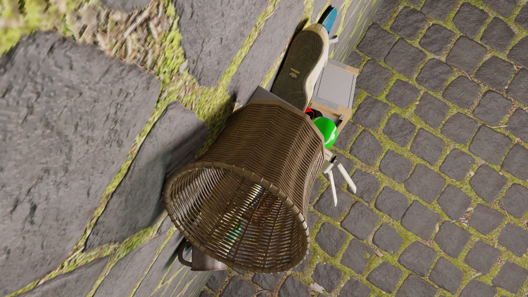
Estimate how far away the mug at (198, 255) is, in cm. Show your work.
Edge pixels: (182, 242), (224, 269)
True size across the view ≈ 12.7 cm
Size in the image = √((224 - 182)² + (269 - 242)²) = 50 px
Focal length ≈ 380 px
Distance from the camera = focal length × true size / size in the image = 380 × 12.7 / 50 = 96.5 cm
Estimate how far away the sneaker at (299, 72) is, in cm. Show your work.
Edge pixels: (322, 24), (287, 102)
True size across the view ≈ 19.2 cm
Size in the image = √((322 - 287)² + (102 - 24)²) = 85 px
Distance from the camera = focal length × true size / size in the image = 380 × 19.2 / 85 = 85.8 cm
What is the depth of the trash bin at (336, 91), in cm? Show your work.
Edge pixels: (358, 70), (337, 130)
True size across the view ≈ 23.0 cm
Size in the image = √((358 - 337)² + (130 - 70)²) = 64 px
Distance from the camera = focal length × true size / size in the image = 380 × 23.0 / 64 = 136.6 cm
